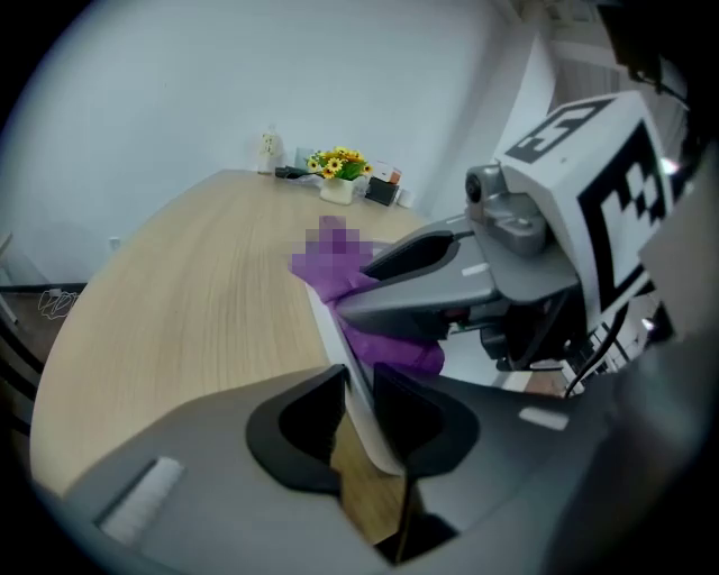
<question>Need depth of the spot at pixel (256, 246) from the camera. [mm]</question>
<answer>212 mm</answer>
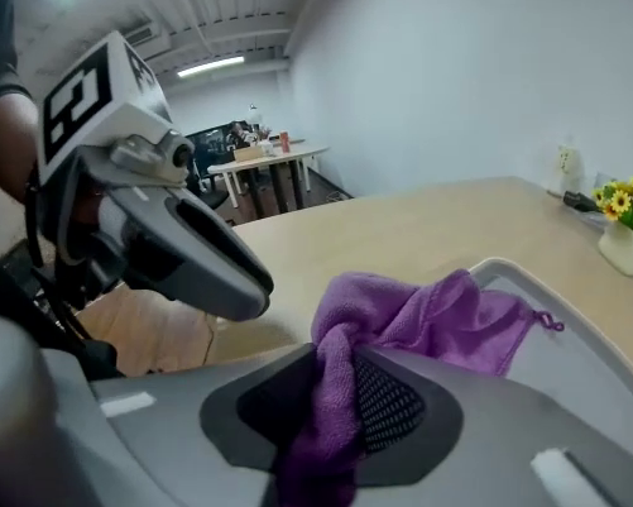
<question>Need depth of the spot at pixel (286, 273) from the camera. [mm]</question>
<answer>226 mm</answer>
